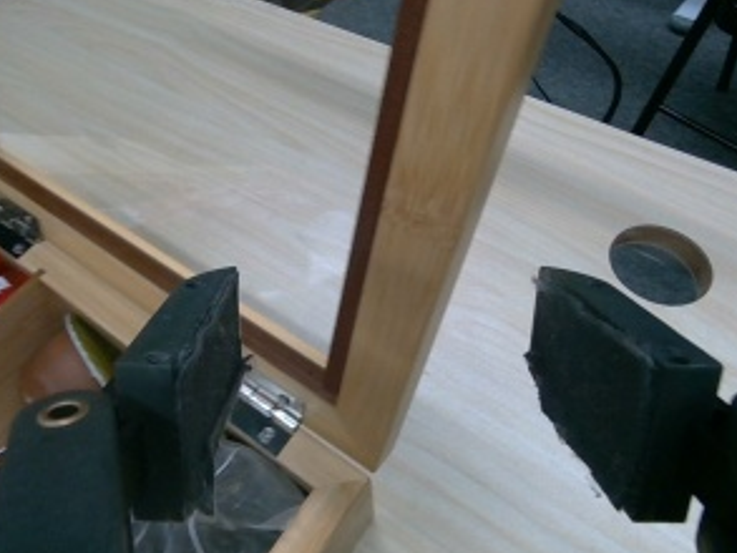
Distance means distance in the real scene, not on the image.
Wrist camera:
Q1. Give me the direct distance from pixel (61, 363) to pixel (371, 403).
A1. 129 mm

Q2. Of pixel (567, 172) and pixel (514, 546), is the latter farther from the camera? (yes/no)
A2. no

Q3. Does pixel (23, 338) or pixel (371, 403) sit farther from the camera?
A3. pixel (23, 338)

